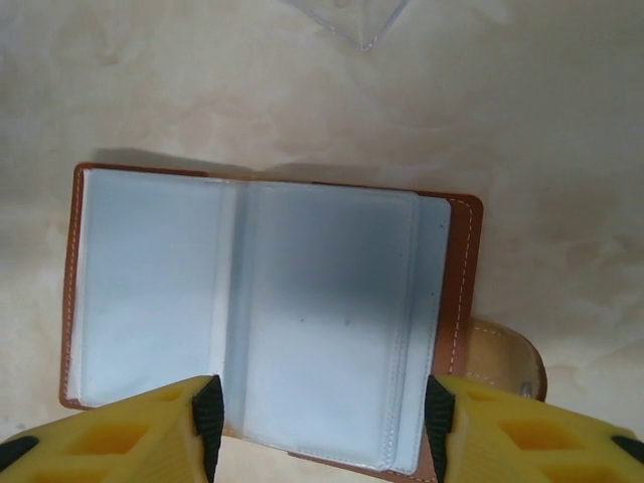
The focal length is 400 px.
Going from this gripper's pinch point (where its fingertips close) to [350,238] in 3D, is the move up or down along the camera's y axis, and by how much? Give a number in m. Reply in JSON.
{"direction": "up", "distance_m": 0.038}

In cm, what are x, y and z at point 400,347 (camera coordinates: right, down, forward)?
(2.6, 3.4, 13.2)

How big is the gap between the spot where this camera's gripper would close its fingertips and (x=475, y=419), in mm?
36

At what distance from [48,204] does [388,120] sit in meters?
0.16

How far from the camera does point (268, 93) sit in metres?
0.15

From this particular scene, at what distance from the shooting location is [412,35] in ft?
0.44

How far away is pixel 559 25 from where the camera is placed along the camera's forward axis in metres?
0.12

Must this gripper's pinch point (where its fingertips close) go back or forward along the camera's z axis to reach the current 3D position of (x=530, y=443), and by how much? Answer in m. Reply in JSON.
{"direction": "back", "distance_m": 0.023}

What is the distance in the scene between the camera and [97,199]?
16.0cm

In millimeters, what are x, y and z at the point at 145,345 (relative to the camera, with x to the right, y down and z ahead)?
(-71, 40, 157)

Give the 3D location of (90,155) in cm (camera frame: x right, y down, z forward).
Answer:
(-10.1, -4.0, 17.2)

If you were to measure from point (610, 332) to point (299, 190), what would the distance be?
0.363ft

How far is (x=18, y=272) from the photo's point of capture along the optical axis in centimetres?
18.6

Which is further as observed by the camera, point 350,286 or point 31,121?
point 31,121

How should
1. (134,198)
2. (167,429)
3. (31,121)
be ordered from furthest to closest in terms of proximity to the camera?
(31,121), (134,198), (167,429)

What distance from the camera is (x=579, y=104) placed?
12.2 cm

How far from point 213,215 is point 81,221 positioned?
0.06 m

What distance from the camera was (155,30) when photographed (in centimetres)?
15.9

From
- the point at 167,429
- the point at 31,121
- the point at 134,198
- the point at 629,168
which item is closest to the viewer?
the point at 167,429

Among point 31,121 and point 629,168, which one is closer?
point 629,168

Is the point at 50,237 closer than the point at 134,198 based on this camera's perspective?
No

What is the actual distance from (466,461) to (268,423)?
9.4 centimetres

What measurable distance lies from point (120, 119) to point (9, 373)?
0.448ft

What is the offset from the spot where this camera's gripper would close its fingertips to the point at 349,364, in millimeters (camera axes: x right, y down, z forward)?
(9, 6, 43)

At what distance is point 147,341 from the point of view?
0.16 metres

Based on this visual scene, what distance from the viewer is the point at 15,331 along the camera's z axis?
18.9cm

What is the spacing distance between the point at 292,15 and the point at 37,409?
0.689 ft
